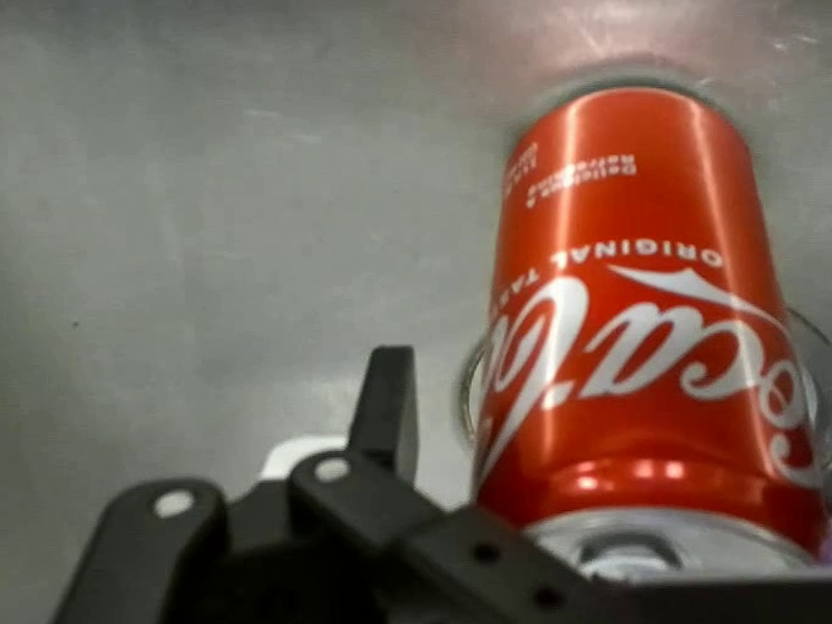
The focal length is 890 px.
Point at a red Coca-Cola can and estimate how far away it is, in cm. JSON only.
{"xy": [645, 464], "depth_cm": 12.6}
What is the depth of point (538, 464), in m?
0.13
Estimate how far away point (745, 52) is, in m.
0.18
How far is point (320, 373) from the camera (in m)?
0.26
